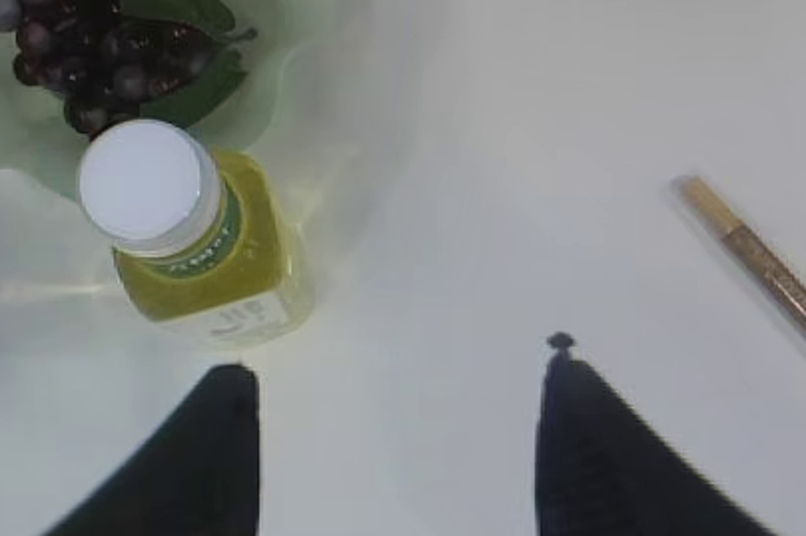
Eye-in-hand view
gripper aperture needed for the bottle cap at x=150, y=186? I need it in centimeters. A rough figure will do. 4 centimeters.
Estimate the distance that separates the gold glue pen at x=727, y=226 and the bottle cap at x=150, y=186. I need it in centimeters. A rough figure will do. 31 centimeters.
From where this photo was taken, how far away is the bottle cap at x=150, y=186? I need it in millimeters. 294 millimeters.
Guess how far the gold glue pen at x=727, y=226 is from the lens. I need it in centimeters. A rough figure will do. 48 centimeters.
